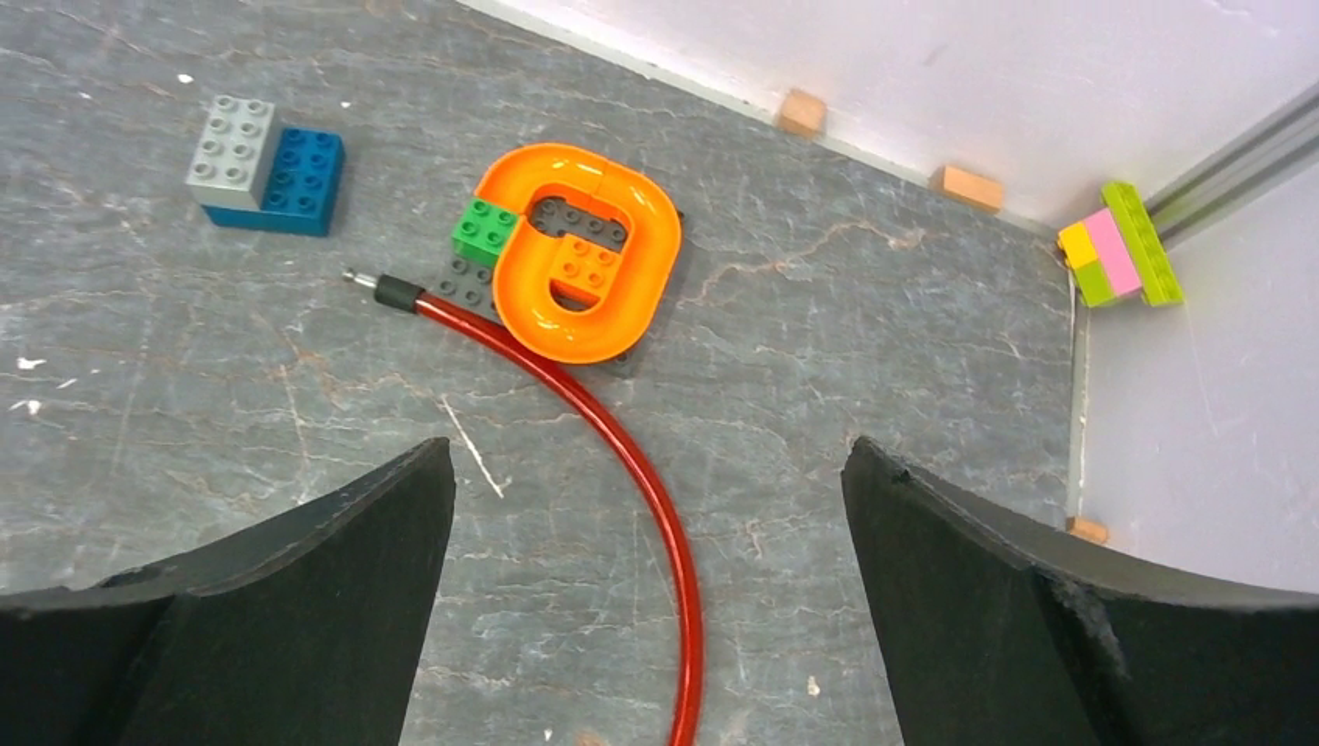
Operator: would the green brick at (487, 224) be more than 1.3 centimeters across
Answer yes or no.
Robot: Yes
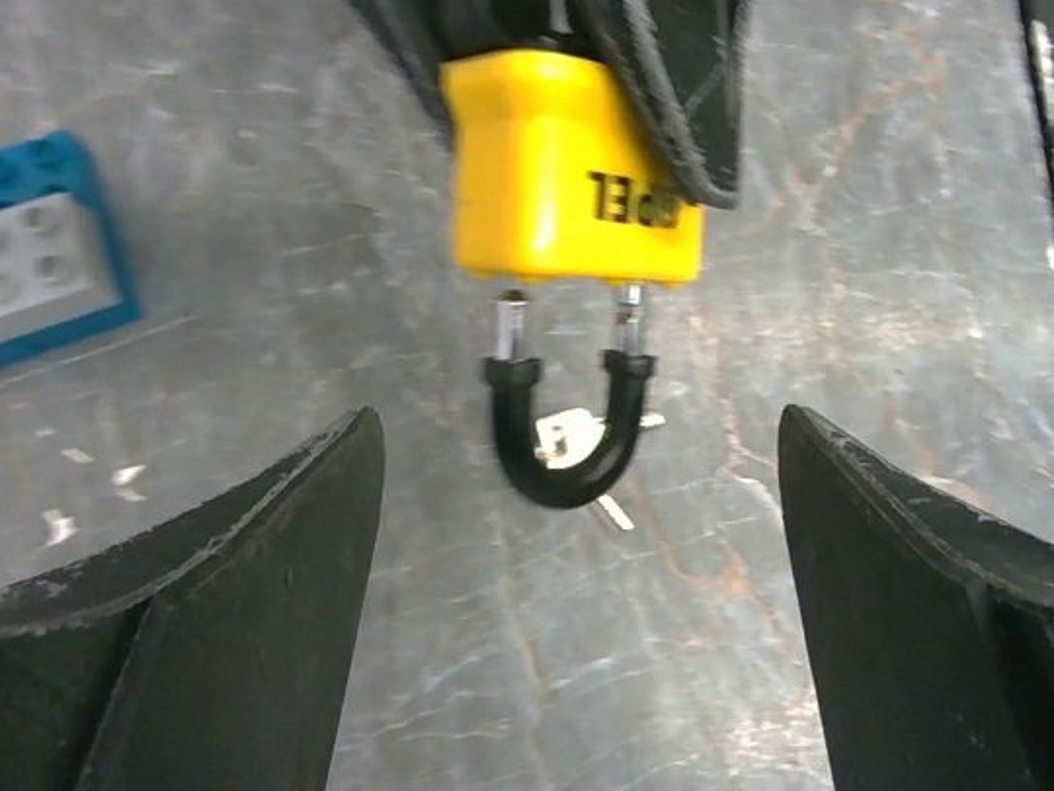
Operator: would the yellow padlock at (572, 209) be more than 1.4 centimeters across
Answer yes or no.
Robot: Yes
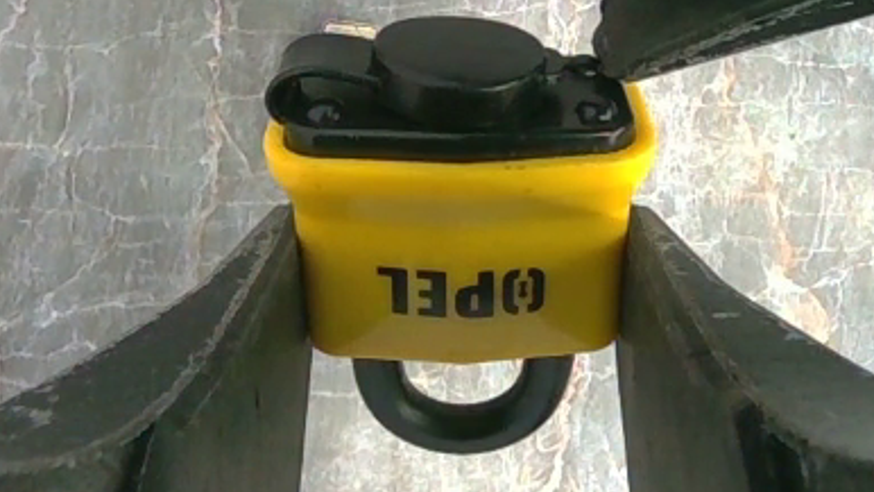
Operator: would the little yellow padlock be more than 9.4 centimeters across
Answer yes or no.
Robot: No
